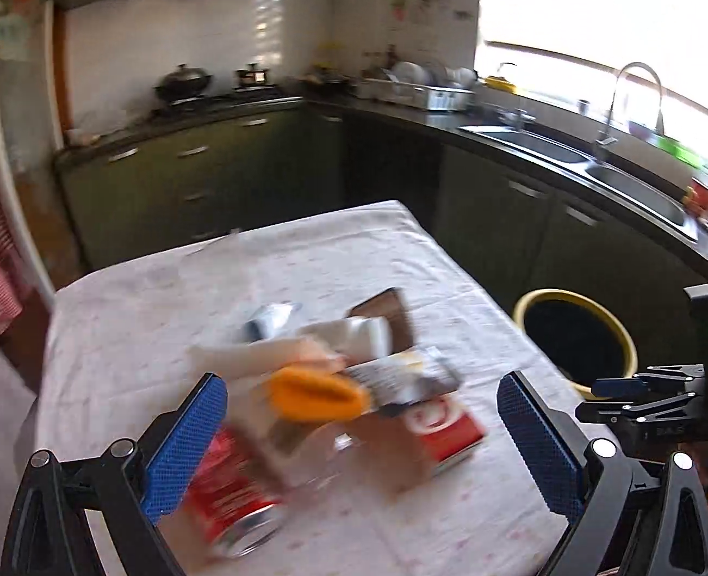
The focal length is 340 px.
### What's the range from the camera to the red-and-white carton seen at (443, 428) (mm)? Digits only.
256

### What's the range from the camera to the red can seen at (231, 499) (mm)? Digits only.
183

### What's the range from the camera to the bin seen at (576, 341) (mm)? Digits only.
532

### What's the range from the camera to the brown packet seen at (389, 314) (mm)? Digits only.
338

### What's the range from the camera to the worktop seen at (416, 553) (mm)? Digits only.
198

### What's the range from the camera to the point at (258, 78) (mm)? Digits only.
1482

